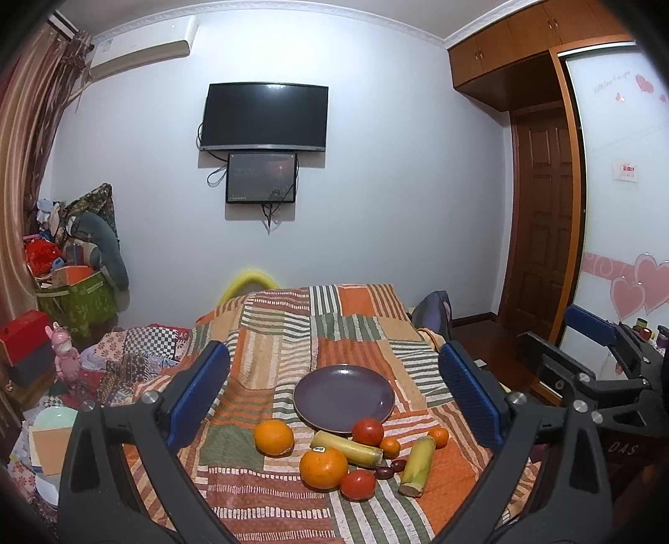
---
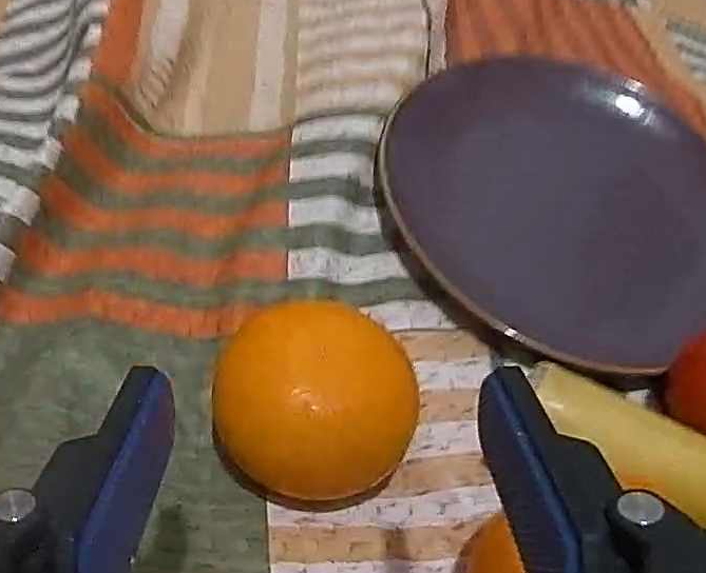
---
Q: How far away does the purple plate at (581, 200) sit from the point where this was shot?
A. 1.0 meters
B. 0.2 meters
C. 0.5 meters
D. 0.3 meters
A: D
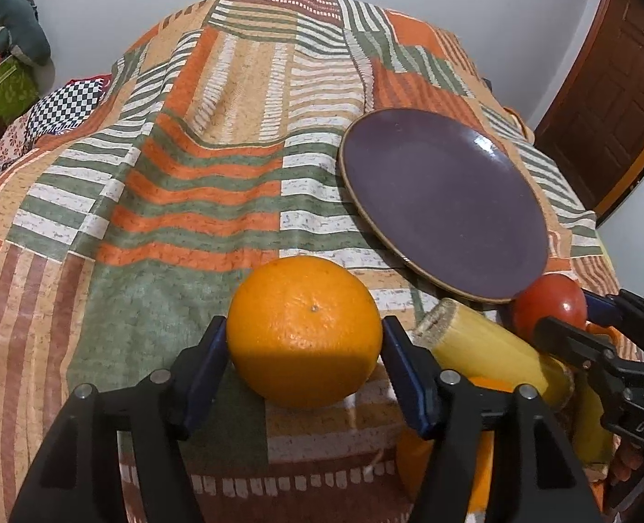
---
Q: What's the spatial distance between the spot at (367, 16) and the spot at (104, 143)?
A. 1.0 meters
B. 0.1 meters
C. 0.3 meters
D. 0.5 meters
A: D
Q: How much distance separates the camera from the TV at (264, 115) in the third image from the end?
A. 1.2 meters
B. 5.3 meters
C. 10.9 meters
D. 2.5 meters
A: A
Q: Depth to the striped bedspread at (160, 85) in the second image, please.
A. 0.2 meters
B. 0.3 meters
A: B
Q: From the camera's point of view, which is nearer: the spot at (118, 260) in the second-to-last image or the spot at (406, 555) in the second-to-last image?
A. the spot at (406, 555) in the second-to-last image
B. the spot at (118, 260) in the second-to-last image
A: A
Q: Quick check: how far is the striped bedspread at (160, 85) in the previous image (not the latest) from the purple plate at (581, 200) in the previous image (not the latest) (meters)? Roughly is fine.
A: 0.2 meters.
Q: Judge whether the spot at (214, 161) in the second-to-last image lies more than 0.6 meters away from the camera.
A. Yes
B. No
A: B
